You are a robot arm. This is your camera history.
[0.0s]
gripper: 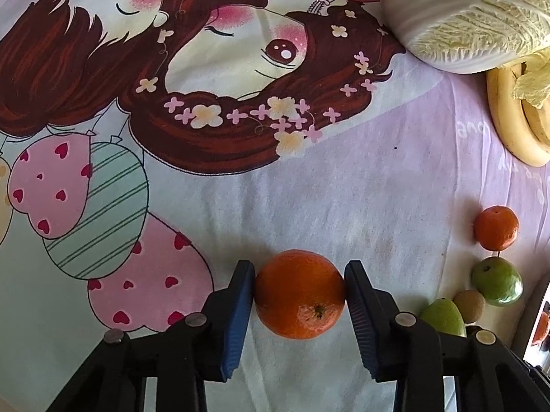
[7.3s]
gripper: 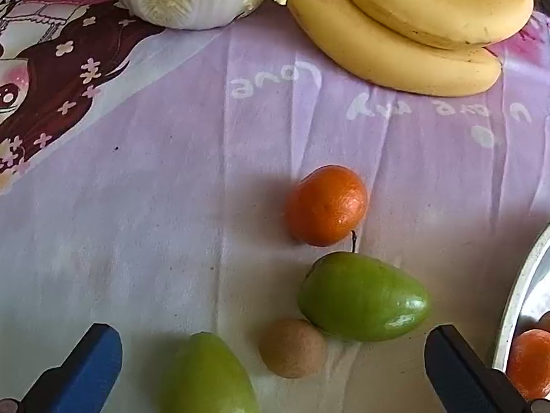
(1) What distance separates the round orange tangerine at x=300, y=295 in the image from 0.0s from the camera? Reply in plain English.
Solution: Relative to the camera, the round orange tangerine at x=300, y=295 in the image from 0.0s sits at a depth of 9.9 centimetres.
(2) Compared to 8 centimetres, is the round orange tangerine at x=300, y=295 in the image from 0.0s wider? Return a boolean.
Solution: False
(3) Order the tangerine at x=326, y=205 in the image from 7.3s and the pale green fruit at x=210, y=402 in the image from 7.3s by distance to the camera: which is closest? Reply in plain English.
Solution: Looking at the tangerine at x=326, y=205 in the image from 7.3s and the pale green fruit at x=210, y=402 in the image from 7.3s, what sits nearer the lens is the pale green fruit.
